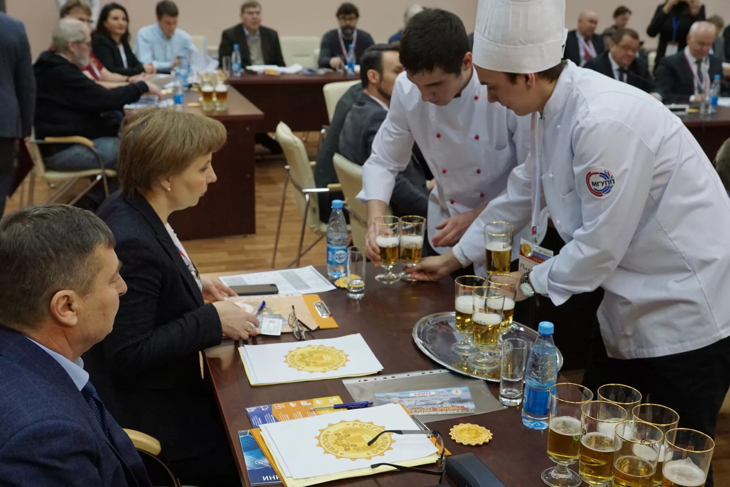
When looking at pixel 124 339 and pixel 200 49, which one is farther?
pixel 200 49

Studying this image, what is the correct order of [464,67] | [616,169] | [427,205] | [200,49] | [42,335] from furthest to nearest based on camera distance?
[200,49], [427,205], [464,67], [616,169], [42,335]

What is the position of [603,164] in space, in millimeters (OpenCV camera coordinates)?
(519, -171, 1587)

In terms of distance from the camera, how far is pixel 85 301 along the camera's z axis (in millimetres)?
1196

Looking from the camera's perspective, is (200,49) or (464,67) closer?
(464,67)

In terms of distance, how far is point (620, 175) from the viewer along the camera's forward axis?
62.0 inches

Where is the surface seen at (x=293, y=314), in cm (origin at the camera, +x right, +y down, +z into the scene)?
(-19, 19, 194)

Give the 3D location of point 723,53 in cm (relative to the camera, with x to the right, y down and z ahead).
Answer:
(453, -240, 923)

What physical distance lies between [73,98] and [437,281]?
334 cm

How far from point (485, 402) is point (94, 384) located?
0.95 meters

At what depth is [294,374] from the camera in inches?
64.7

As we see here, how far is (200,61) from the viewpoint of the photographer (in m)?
6.75

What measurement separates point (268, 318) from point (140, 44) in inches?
244

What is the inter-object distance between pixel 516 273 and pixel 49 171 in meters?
3.66

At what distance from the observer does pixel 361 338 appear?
72.3 inches

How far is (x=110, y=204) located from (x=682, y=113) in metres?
4.95

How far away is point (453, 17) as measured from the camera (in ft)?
6.88

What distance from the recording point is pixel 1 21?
153 inches

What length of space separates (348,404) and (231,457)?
0.54 metres

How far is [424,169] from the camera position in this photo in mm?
3824

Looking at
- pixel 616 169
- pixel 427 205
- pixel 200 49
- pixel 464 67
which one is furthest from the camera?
pixel 200 49

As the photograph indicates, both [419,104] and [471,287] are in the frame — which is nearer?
[471,287]

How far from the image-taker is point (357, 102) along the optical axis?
3689mm
